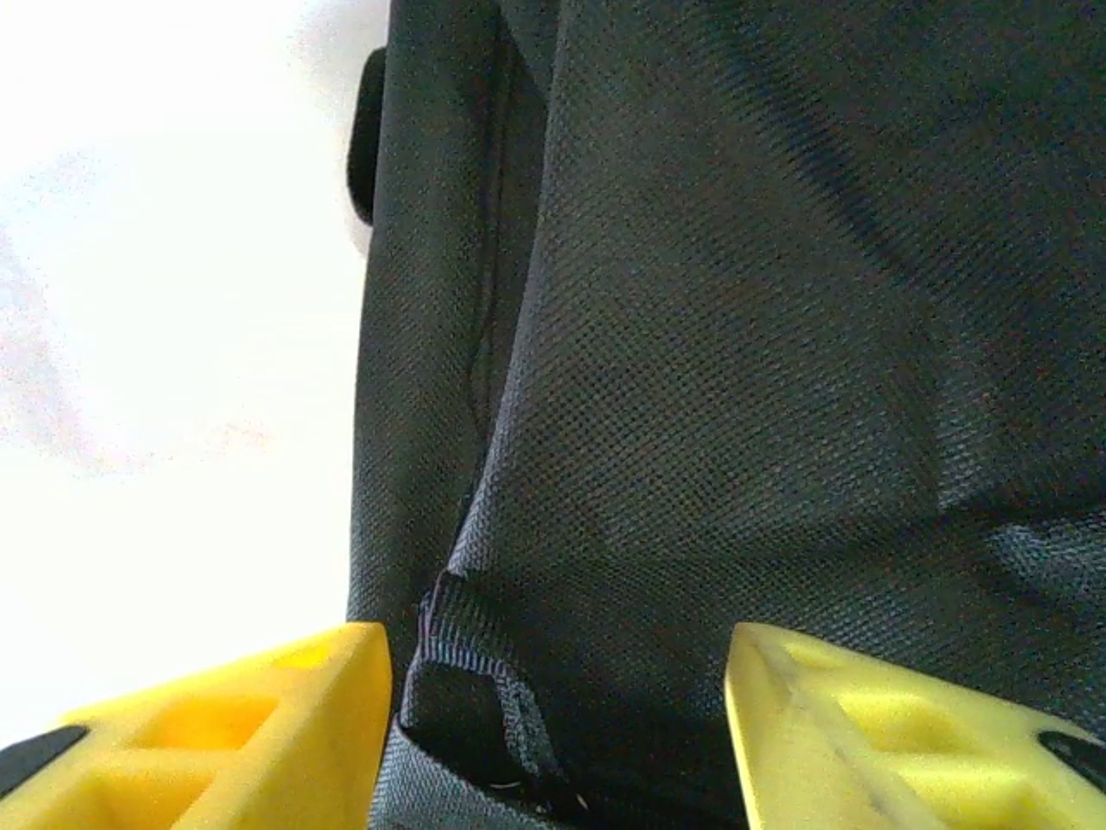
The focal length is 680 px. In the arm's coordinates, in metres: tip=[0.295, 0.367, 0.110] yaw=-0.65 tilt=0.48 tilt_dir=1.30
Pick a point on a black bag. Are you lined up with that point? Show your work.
Black bag: pixel (735, 324)
Spot straight below the gripper: (576, 623)
Offset right in the picture: about 0.023 m
Offset up in the picture: about 0.046 m
Picture right, in the arm's axes = (cos(yaw), sin(yaw)) = (cos(-0.65), sin(-0.65)) = (0.796, -0.605)
Picture up, in the arm's axes = (-sin(yaw), cos(yaw)) = (0.605, 0.796)
Move = offset right * picture right + offset up * picture up = 0.023 * (0.796, -0.605) + 0.046 * (0.605, 0.796) = (0.046, 0.023) m
Target = tip + move = (0.295, 0.367) + (0.046, 0.023) = (0.341, 0.390) m
Distance to move = sqrt(0.046^2 + 0.023^2) = 0.051 m
Lined up (within 0.02 m)? 0.051 >= 0.02, so no
